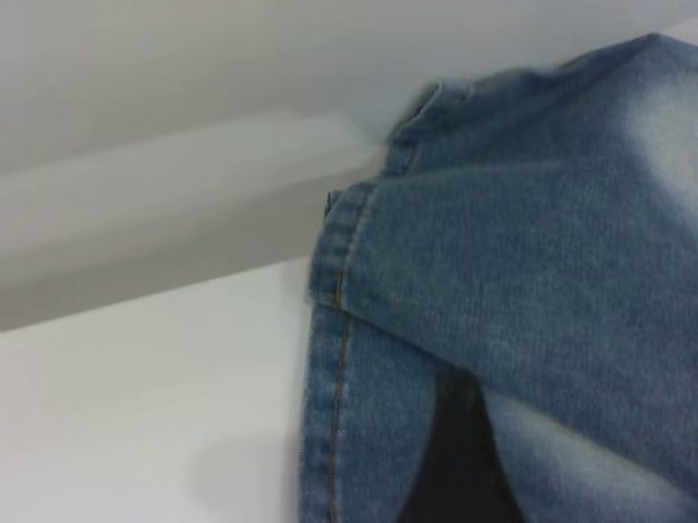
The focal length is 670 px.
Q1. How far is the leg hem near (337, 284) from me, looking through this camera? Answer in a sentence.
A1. The leg hem near (337, 284) has a depth from the camera of 29.4 cm.

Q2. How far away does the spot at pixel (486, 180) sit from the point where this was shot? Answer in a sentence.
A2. The spot at pixel (486, 180) lies at roughly 32.0 cm from the camera.

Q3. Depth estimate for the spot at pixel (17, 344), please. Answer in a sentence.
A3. In camera coordinates, the spot at pixel (17, 344) has a depth of 28.2 cm.

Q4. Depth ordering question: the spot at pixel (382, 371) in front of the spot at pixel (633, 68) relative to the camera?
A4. yes

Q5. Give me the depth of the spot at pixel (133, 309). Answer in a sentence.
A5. The scene depth at the spot at pixel (133, 309) is 29.2 cm.

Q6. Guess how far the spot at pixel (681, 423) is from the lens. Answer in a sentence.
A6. The spot at pixel (681, 423) appears at a camera distance of 27.2 cm.

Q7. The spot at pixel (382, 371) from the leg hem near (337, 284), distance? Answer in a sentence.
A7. The distance of the spot at pixel (382, 371) from the leg hem near (337, 284) is about 4.2 cm.

